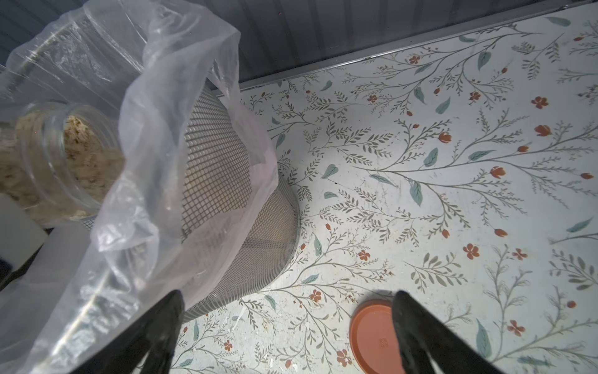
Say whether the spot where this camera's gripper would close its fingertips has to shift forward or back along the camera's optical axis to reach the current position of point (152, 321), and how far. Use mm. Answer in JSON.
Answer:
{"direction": "back", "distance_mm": 19}

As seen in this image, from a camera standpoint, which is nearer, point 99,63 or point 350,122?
point 99,63

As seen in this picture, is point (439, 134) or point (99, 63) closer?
point (99, 63)

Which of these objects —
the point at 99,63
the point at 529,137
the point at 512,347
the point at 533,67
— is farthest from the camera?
the point at 533,67

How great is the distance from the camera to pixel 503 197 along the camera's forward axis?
10.73 inches

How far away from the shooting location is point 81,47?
0.635 feet

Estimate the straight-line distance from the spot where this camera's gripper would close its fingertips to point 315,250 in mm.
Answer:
246

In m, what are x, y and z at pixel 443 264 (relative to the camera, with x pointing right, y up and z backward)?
(0.201, -0.098, -0.273)

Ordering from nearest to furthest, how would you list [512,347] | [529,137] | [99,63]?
[99,63], [512,347], [529,137]

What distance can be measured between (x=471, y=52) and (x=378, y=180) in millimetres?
249

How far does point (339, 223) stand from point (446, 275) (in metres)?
0.148

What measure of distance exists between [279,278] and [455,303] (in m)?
0.235

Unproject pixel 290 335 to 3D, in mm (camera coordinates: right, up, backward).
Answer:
(1, -209, -310)

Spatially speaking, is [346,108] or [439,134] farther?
[346,108]

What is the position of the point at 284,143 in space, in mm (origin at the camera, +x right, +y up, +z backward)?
(-10, 74, -413)

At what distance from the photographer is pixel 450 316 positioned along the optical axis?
0.837 ft

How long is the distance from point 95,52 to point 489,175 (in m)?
0.476

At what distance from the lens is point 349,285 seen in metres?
0.302

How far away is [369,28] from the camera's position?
1.273ft

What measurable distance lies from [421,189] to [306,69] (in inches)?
12.45

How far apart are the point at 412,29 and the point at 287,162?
1.062 feet

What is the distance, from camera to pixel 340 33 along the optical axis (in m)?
0.399

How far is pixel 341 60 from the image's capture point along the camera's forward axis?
42.3cm

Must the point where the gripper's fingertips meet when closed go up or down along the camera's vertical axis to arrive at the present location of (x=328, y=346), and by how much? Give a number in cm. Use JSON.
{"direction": "down", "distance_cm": 15.9}

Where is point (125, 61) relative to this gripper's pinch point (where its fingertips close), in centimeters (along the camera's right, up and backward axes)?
(-15.8, 16.0, -10.5)

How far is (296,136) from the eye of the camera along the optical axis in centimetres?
40.8

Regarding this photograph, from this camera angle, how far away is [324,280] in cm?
31.5
